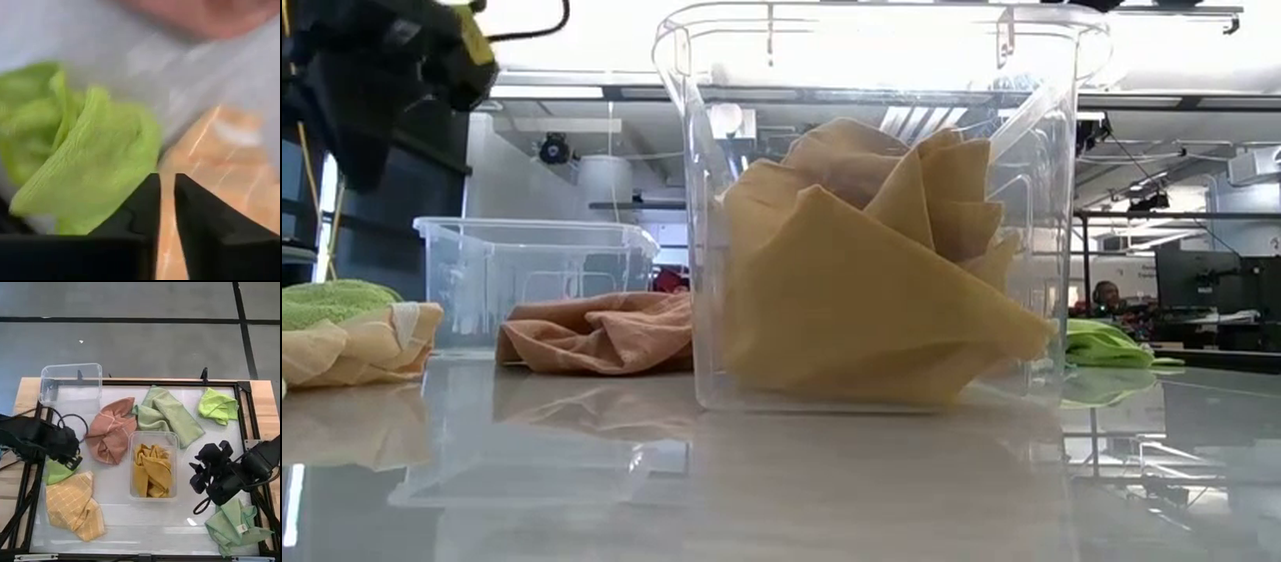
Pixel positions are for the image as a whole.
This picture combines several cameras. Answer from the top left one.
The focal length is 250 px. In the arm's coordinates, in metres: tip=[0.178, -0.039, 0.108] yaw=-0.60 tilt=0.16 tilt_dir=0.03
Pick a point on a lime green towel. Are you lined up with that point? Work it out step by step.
Lime green towel: at (75, 140)
Going straight down, the gripper lands at: (144, 137)
Error right in the image ≈ -0.049 m
Error up in the image ≈ 0.005 m
Image right, in the arm's axes = (cos(yaw), sin(yaw)) = (cos(-0.60), sin(-0.60)) = (0.825, -0.565)
Image up, in the arm's axes = (-sin(yaw), cos(yaw)) = (0.565, 0.825)
Move = error right · image right + error up · image up = -0.049 · (0.825, -0.565) + 0.005 · (0.565, 0.825) = (-0.038, 0.032) m
Goal = tip + move = (0.178, -0.039) + (-0.038, 0.032) = (0.140, -0.007) m
Length of the move = √((-0.038)² + 0.032²) = 0.050 m
Lined up (within 0.02 m)? 0.050 ≥ 0.02, so no
